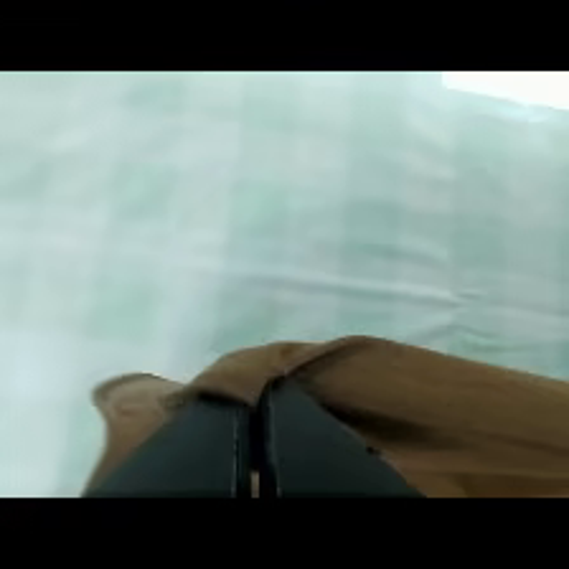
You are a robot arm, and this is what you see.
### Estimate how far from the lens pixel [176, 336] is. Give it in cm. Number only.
38.1

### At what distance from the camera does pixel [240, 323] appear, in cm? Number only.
38.8

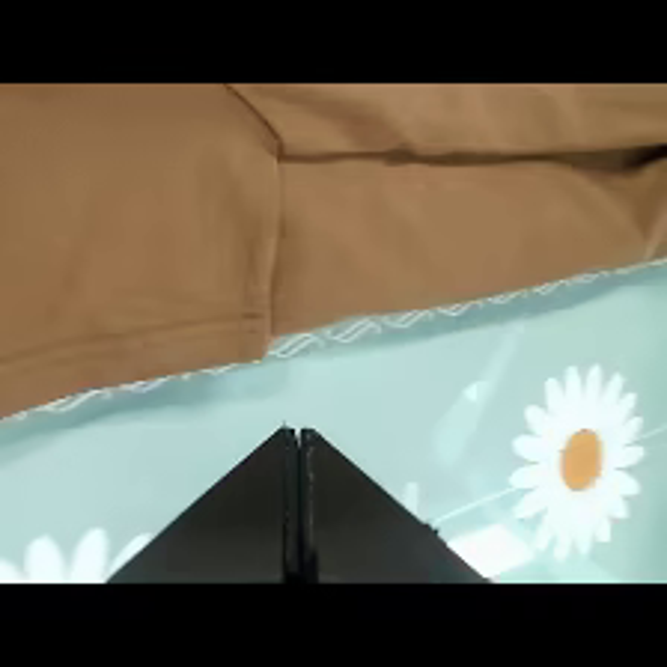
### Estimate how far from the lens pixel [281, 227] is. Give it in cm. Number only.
33.9

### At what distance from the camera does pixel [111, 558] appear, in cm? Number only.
30.9

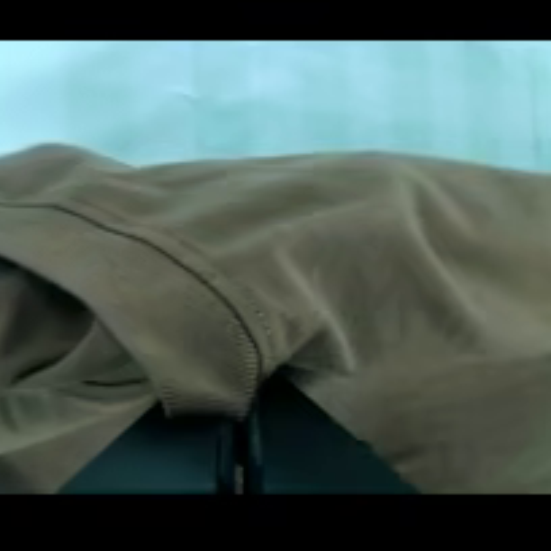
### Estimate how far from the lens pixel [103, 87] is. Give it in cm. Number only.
35.4

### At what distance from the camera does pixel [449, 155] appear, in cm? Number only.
49.8

